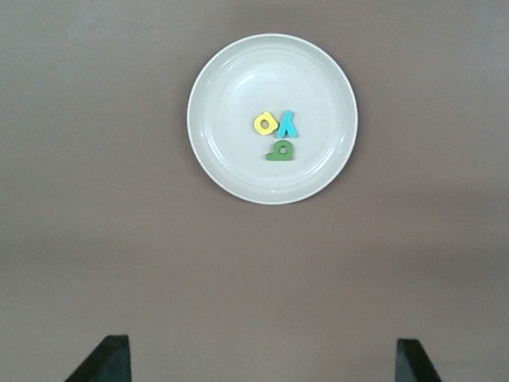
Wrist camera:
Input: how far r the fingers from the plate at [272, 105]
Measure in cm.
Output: approximately 40.7 centimeters
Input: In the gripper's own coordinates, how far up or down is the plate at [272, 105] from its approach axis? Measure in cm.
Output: up: 10.9 centimeters
